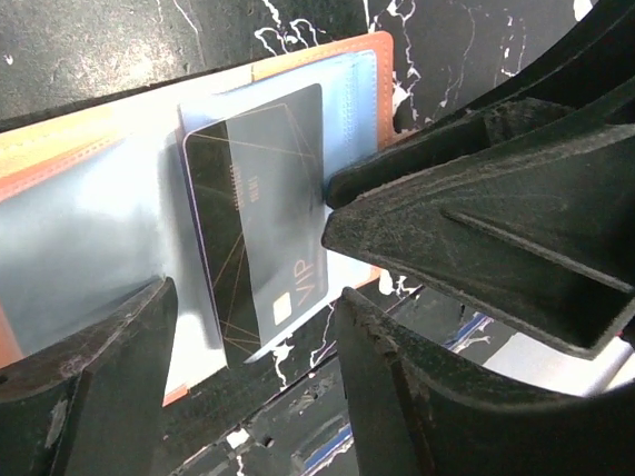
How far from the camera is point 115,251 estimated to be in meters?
0.124

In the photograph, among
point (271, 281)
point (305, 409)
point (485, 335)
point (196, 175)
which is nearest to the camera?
point (196, 175)

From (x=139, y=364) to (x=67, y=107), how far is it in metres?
0.063

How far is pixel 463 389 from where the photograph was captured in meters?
0.074

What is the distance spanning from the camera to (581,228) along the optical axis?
0.438 ft

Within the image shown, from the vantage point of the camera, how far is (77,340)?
0.092 meters

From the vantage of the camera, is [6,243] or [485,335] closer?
[6,243]

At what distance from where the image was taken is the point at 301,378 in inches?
8.91

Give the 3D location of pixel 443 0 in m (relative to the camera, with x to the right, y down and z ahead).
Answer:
(0.046, -0.088, 0.184)

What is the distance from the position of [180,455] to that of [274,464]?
2.63 inches

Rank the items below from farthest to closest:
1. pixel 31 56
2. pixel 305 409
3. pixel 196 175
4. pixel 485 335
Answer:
pixel 485 335 → pixel 305 409 → pixel 196 175 → pixel 31 56

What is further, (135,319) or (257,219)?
(257,219)

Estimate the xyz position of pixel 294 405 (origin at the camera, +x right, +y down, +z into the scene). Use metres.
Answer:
(-0.012, 0.080, 0.231)

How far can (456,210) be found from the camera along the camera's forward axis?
0.442 feet

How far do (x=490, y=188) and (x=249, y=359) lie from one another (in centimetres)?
10.9

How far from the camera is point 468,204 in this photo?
5.27 inches

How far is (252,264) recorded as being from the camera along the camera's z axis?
0.154 metres

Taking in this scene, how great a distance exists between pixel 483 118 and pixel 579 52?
0.098ft

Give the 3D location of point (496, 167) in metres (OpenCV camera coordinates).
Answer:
(0.044, -0.018, 0.126)

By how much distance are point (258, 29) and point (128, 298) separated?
8.6cm

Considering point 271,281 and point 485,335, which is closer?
point 271,281

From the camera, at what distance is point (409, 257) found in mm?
144
